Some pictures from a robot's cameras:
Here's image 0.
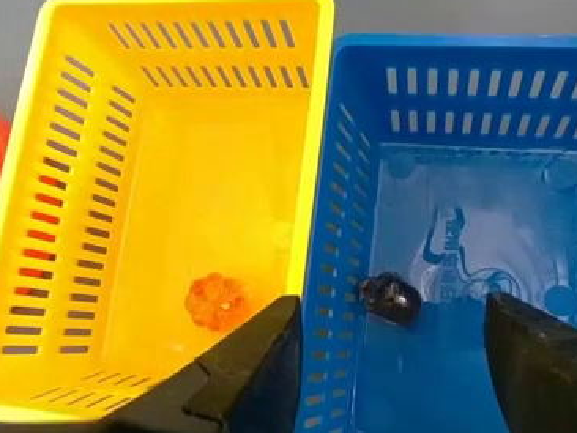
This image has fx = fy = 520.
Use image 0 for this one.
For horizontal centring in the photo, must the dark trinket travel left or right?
left
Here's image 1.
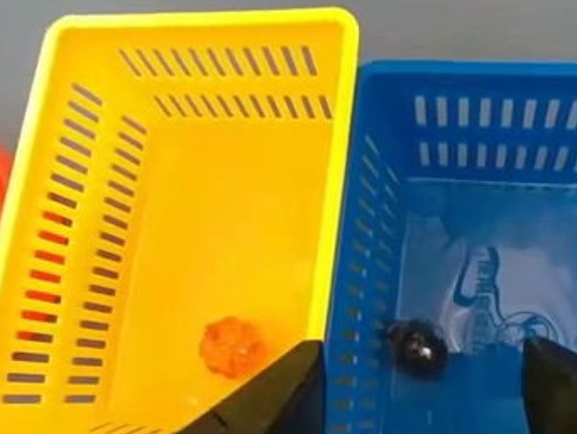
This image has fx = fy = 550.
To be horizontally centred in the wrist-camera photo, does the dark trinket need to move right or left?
left
